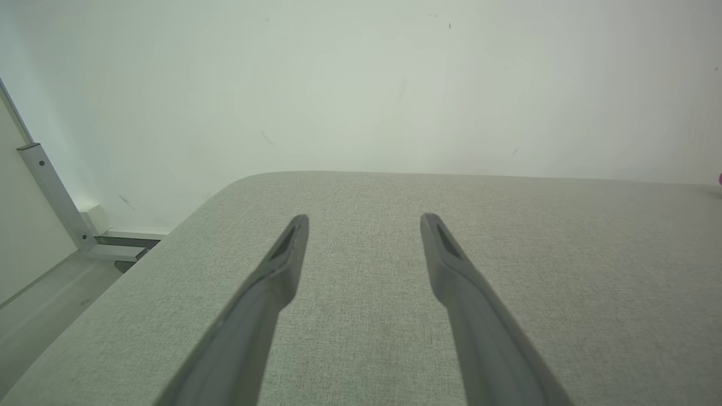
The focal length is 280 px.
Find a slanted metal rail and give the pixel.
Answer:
(53, 197)

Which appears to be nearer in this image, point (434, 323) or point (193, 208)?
point (434, 323)

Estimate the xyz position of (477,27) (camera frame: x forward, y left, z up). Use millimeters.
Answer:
(525, -224, 366)

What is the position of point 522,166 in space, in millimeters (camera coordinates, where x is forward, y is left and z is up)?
(648, -379, 117)

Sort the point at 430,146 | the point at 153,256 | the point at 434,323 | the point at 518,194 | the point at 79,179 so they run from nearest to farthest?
1. the point at 434,323
2. the point at 153,256
3. the point at 518,194
4. the point at 430,146
5. the point at 79,179

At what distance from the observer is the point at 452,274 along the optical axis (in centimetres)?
8.1

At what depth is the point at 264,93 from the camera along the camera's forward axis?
0.615 meters

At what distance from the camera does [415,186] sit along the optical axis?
43.5 centimetres

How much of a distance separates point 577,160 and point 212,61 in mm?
863

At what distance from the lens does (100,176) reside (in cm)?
76.4

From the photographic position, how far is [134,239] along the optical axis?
0.813 m

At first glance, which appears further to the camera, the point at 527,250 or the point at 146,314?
the point at 527,250

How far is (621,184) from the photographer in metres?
0.445

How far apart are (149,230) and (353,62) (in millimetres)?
796

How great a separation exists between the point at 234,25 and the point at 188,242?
48.5 cm

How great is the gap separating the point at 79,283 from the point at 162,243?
2.416ft

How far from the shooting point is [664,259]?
274mm

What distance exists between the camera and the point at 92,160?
743mm
